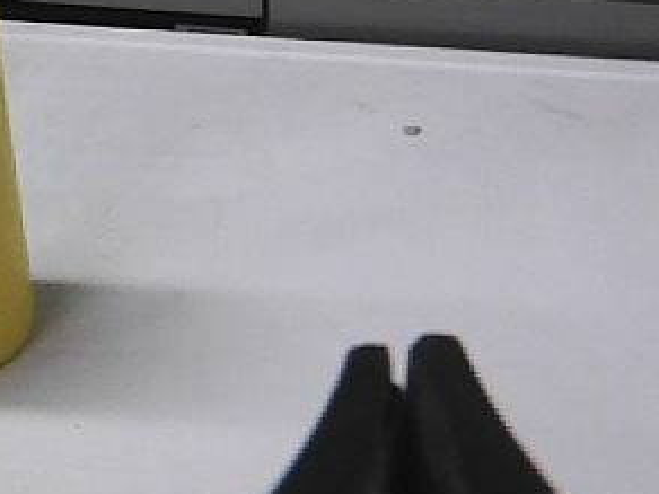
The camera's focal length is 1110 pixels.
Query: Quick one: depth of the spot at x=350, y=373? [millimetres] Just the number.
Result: 105
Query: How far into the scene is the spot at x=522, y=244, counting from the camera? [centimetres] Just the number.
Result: 43.8
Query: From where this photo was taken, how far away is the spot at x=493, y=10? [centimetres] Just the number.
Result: 57.7
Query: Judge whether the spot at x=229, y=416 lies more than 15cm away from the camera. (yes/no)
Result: yes
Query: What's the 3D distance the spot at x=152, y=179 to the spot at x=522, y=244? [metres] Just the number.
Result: 0.157
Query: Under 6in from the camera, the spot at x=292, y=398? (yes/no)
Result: no
